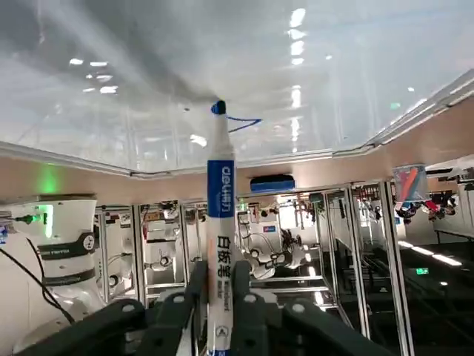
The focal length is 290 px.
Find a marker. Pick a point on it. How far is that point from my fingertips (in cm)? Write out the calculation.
Where the fingertips would meet: pixel (223, 275), depth ≈ 15.6 cm
Marker: pixel (221, 192), depth ≈ 13.9 cm
Forward = object depth - fingertip depth = 13.9 - 15.6 = -1.7 cm
Right of the fingertips ≈ 0.0 cm
Down from the fingertips ≈ -4.6 cm
Distance = √(forward² + right² + down²) = √((-1.7)² + 0.0² + (-4.6)²) = 4.9 cm
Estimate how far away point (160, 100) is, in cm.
14.1
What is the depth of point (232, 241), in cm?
14.1
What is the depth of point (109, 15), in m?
0.076
